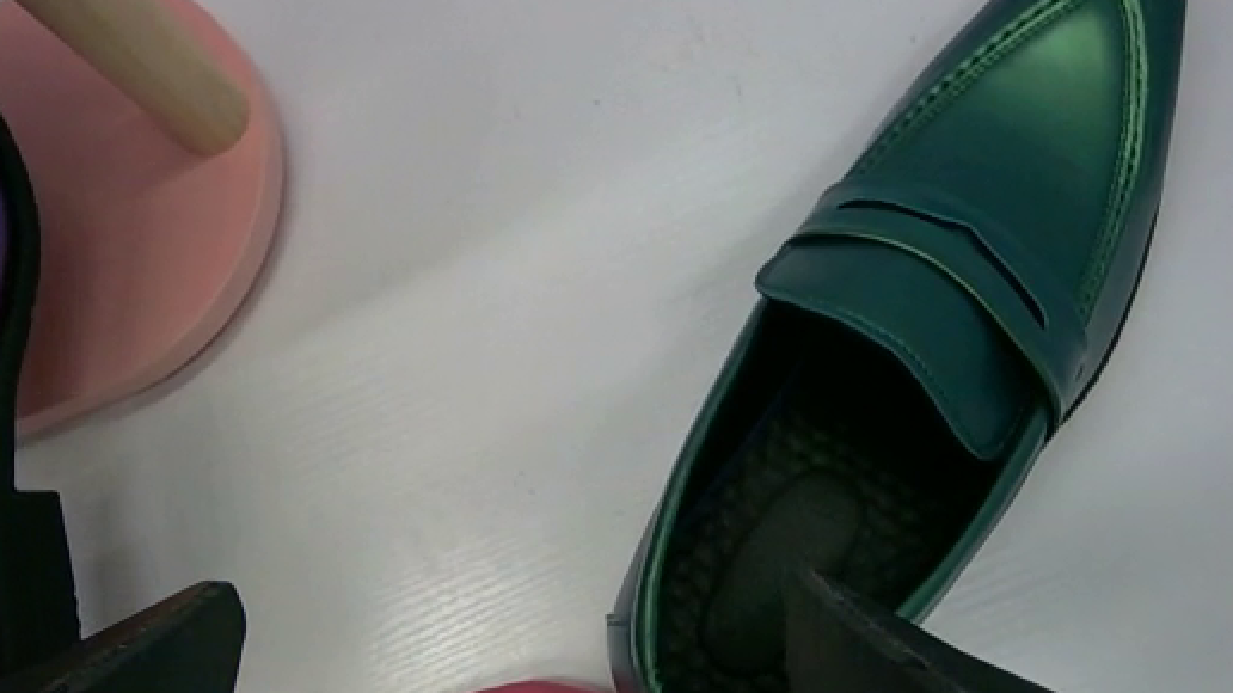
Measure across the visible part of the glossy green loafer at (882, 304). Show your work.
True size ≈ 8.8 cm
Opposite edges: (789, 239), (1055, 426)
Apparent size = √((1055 - 789)² + (426 - 239)²) = 325 px
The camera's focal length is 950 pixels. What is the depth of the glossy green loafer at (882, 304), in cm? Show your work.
Depth = focal length × true size / apparent size = 950 × 8.8 / 325 = 25.7 cm
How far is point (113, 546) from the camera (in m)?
0.38
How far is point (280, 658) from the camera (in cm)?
35.6
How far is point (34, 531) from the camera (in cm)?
30.3
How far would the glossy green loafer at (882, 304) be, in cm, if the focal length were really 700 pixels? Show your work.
Depth = focal length × true size / apparent size = 700 × 8.8 / 325 = 19.0 cm
